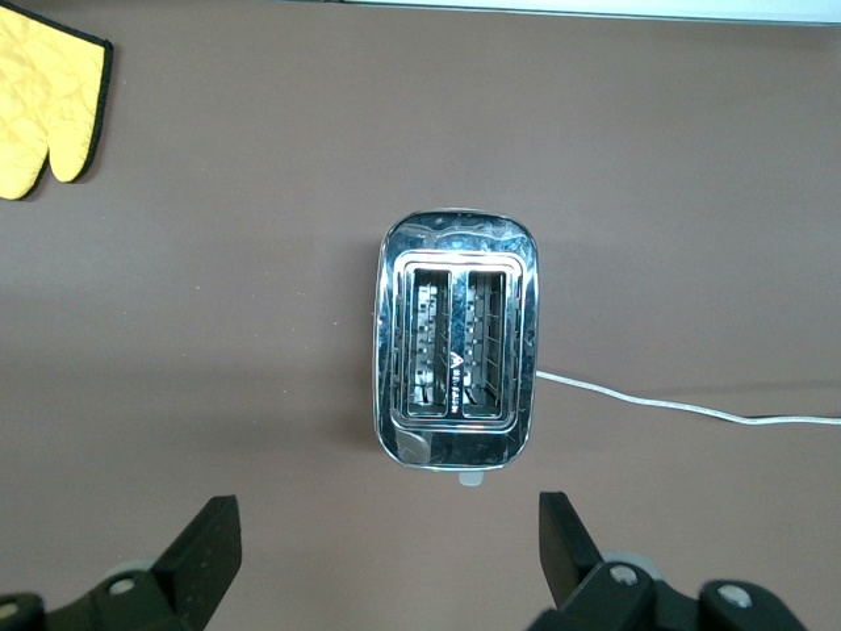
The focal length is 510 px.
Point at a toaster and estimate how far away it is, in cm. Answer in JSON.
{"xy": [457, 341], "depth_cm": 48.6}
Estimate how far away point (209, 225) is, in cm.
65.1
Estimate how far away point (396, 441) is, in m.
0.490
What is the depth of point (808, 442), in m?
0.679
